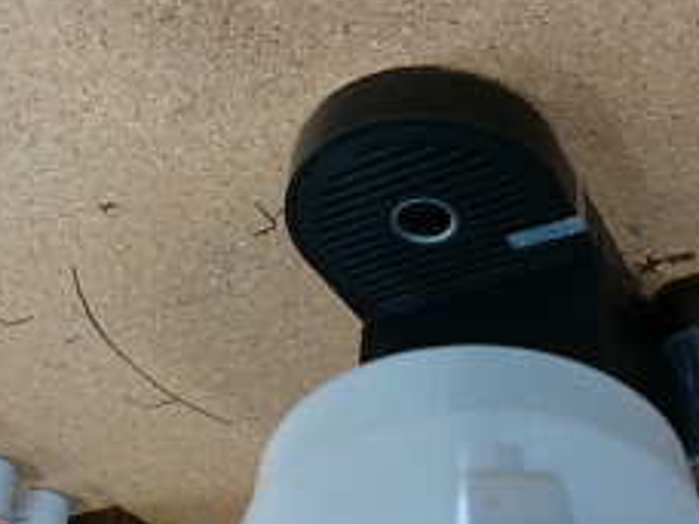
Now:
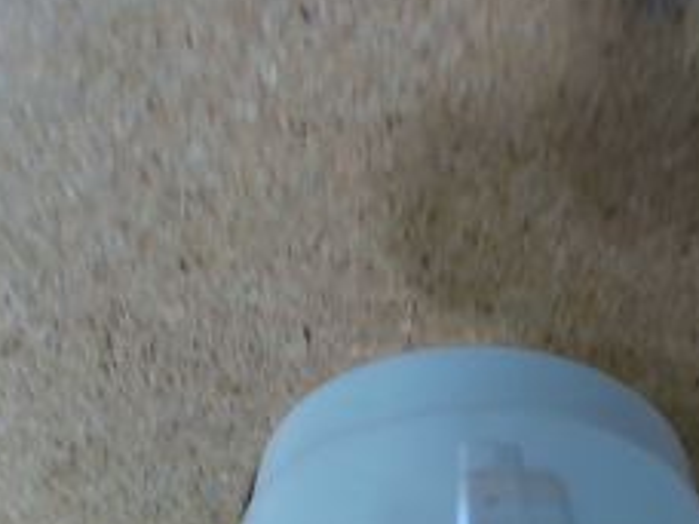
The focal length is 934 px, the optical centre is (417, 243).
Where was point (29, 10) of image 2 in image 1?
out of view
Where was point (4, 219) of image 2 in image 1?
out of view
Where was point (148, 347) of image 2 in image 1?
[249, 27]
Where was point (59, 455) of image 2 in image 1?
[185, 96]
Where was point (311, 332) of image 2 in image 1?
[348, 27]
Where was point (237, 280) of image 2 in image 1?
out of view
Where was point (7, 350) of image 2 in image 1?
[165, 19]
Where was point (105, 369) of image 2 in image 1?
[222, 39]
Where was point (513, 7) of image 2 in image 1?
out of view
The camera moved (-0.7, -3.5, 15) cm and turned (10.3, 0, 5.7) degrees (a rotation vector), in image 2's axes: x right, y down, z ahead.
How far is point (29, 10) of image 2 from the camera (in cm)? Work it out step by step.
In image 1: out of view, so can't triangulate
Depth ≈ 16.7 cm
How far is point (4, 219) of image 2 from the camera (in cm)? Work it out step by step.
In image 1: out of view, so can't triangulate
Depth ≈ 19.4 cm
